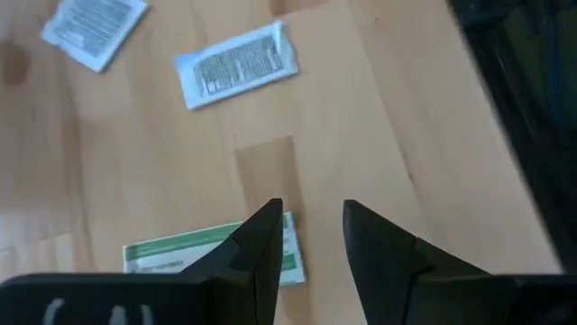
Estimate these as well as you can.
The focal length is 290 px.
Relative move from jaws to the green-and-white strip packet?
My fingers reach the green-and-white strip packet once I move 7.5cm left, 3.6cm down and 2.4cm forward.

